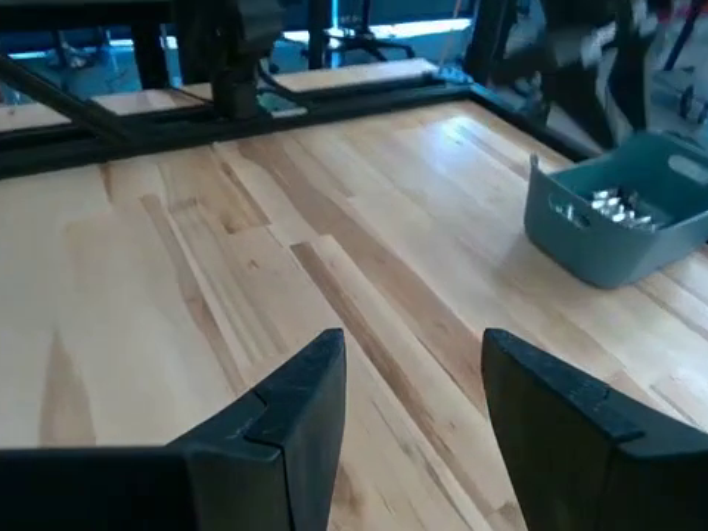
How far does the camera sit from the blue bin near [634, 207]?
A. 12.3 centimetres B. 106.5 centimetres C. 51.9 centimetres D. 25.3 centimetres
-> C.
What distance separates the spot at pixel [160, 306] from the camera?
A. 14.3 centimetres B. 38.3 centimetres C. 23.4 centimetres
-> B.
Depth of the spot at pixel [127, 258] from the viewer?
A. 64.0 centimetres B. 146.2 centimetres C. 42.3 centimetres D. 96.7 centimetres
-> C.
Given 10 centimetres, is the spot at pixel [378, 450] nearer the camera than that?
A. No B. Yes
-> A.
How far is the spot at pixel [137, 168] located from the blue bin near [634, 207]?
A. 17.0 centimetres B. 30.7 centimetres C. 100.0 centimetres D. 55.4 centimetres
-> D.
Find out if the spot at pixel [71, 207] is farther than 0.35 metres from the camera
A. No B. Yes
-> B.
